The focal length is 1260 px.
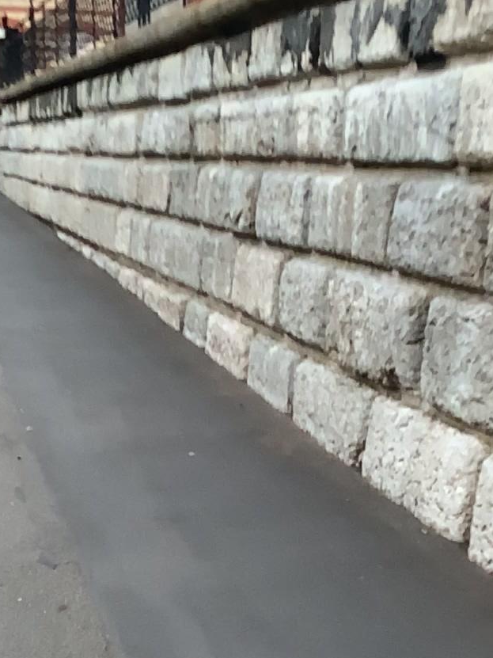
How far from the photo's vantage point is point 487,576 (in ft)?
13.8

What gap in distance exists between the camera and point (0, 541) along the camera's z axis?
4.44 m

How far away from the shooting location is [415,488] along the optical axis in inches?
192

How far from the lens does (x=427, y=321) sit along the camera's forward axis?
4.89 metres

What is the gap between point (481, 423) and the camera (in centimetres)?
446

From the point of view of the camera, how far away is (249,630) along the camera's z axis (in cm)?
370
